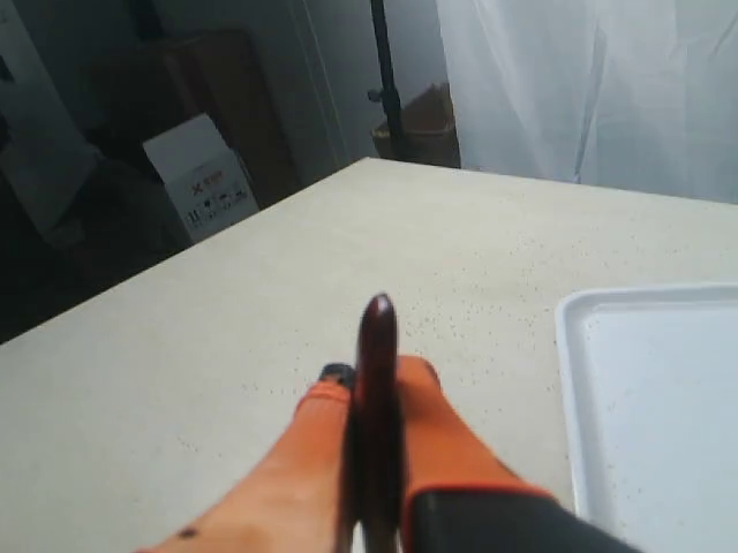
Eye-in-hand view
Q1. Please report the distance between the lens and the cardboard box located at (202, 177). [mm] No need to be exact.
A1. I'd estimate 1423 mm.

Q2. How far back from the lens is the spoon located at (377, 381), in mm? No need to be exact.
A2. Depth: 92 mm.

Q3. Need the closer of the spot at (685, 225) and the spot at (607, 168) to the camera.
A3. Closer: the spot at (685, 225)

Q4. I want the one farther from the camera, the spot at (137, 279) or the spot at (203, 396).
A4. That's the spot at (137, 279).

